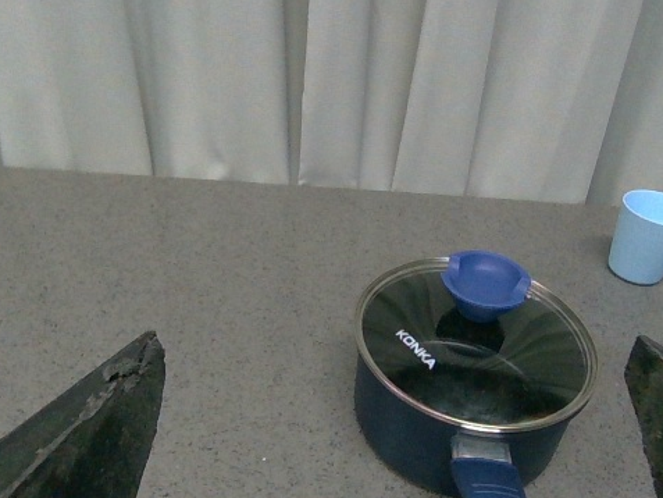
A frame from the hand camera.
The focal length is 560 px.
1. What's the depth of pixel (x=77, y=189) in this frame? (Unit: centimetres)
69.8
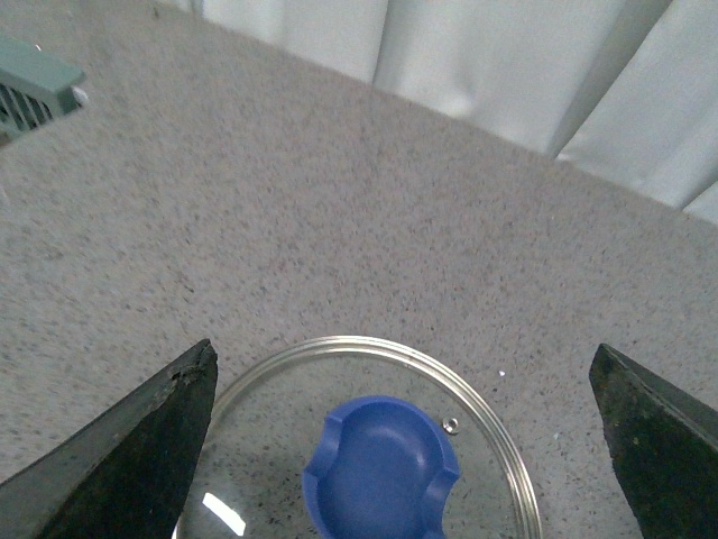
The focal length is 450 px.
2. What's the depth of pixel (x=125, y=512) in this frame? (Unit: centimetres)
6.9
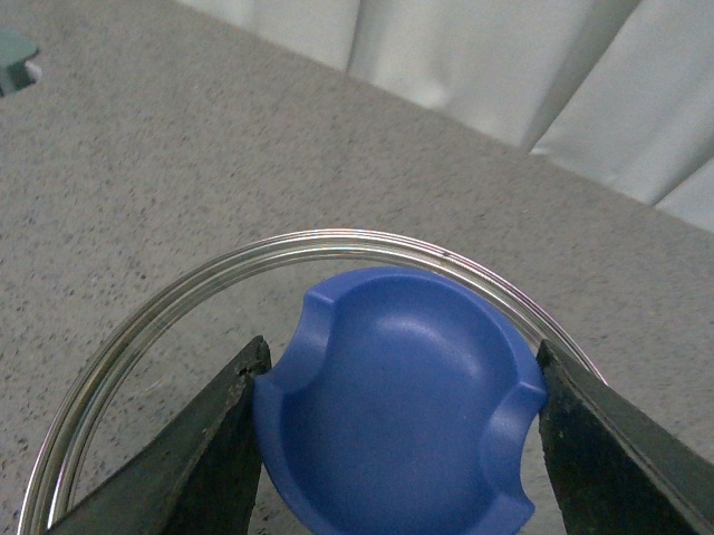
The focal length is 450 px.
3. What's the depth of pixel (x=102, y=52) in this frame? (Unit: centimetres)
36.4
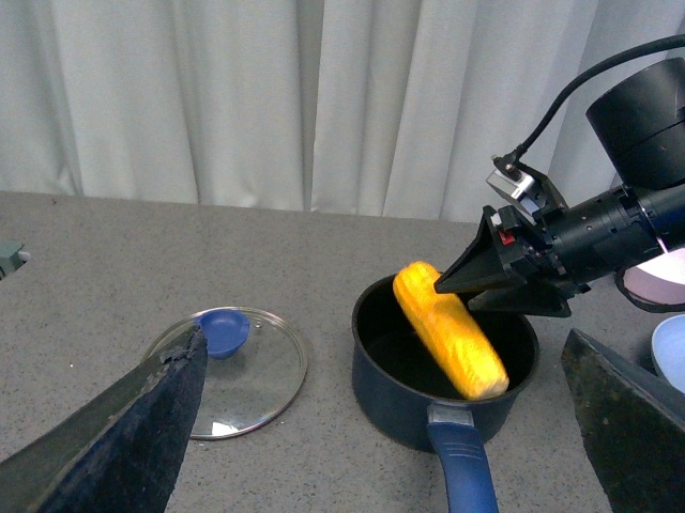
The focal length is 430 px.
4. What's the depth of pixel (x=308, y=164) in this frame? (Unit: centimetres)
69.9
